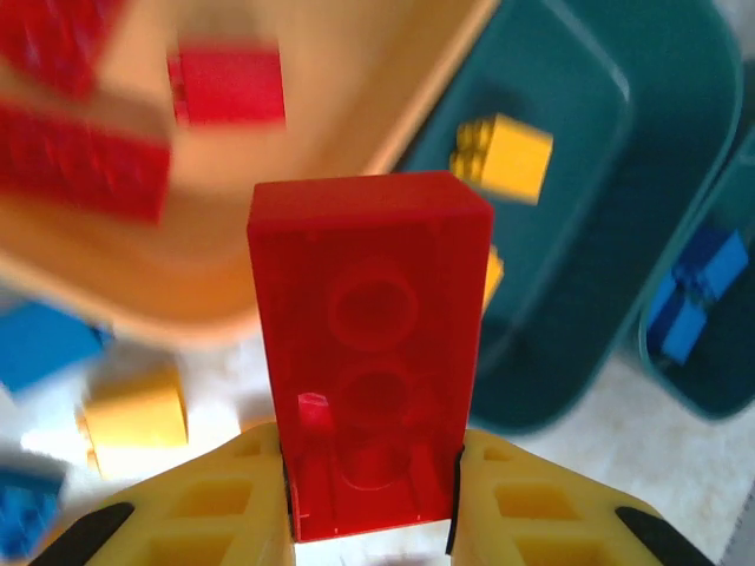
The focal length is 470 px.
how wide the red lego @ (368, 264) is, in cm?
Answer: 3.1
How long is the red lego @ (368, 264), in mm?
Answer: 63
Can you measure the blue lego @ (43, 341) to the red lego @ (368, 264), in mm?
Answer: 180
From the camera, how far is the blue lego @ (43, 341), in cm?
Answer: 18.4
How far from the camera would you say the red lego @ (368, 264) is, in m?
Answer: 0.062
